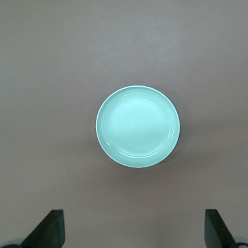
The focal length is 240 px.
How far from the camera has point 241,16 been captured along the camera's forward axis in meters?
0.52

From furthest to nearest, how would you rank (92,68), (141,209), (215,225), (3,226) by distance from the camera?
(3,226) > (141,209) > (92,68) > (215,225)

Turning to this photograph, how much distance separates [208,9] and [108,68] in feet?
0.87

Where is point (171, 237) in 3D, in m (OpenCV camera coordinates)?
(0.129, 0.306, 0.630)

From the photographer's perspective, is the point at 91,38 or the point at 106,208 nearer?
the point at 91,38

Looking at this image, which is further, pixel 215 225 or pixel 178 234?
pixel 178 234

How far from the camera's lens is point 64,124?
0.60m

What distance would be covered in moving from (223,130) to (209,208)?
21.2cm

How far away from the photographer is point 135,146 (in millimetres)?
589

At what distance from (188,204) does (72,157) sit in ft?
1.06

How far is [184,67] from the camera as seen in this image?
21.69 inches

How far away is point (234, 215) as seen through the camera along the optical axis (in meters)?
0.60

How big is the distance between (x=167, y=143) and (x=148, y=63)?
0.20m

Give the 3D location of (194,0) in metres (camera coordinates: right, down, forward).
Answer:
(0.160, -0.280, 0.523)

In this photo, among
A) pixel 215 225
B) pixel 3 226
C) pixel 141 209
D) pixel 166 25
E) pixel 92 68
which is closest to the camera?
pixel 215 225

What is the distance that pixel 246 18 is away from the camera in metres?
0.52

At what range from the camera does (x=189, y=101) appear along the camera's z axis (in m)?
0.56

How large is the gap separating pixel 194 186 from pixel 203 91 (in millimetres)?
243

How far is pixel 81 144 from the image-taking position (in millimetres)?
610

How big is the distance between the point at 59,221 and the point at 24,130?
51.3 centimetres

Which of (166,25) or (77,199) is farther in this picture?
(77,199)

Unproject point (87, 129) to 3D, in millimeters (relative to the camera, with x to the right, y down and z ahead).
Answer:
(-88, 12, 601)

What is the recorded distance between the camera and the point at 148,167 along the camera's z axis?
602 mm
